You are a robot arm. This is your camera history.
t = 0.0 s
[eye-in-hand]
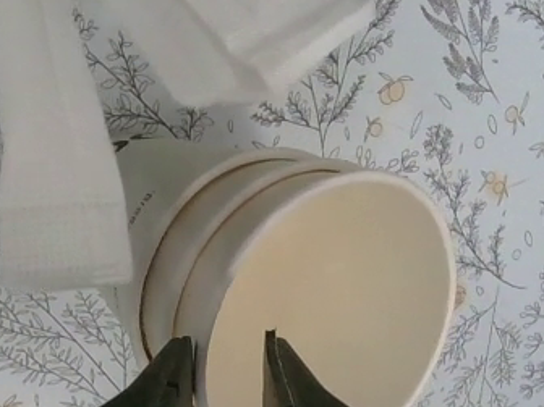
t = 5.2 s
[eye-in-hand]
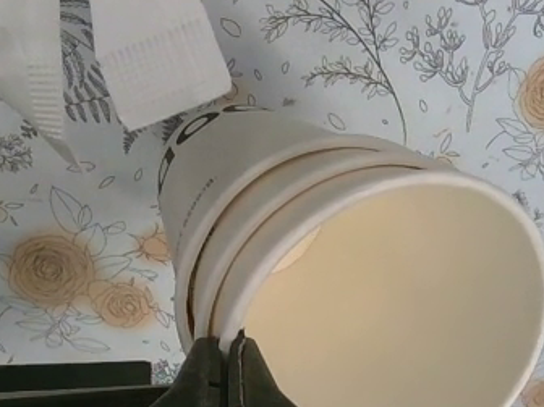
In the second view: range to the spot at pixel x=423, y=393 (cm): 18.1
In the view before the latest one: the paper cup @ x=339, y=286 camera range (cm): 19.3
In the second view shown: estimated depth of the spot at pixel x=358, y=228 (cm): 20.6
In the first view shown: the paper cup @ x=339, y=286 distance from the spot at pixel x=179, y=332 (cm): 5.6
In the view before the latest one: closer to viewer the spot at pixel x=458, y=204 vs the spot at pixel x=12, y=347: spot at pixel x=12, y=347
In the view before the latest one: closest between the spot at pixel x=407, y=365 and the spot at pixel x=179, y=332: spot at pixel x=179, y=332
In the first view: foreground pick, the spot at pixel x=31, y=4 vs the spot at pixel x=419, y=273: spot at pixel x=31, y=4
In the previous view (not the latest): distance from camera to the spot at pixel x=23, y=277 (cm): 6.7
